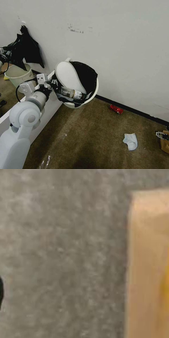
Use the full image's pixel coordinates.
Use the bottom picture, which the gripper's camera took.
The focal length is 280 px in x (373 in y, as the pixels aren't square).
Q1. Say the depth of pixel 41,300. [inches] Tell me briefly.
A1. The depth of pixel 41,300 is 9.7 inches.

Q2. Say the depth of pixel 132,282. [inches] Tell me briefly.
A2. The depth of pixel 132,282 is 9.7 inches.

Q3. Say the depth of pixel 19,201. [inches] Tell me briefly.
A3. The depth of pixel 19,201 is 10.5 inches.

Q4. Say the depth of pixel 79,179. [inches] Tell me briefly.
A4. The depth of pixel 79,179 is 10.8 inches.

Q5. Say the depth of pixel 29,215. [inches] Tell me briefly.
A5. The depth of pixel 29,215 is 10.4 inches.

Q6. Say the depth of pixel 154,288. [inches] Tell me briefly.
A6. The depth of pixel 154,288 is 9.8 inches.

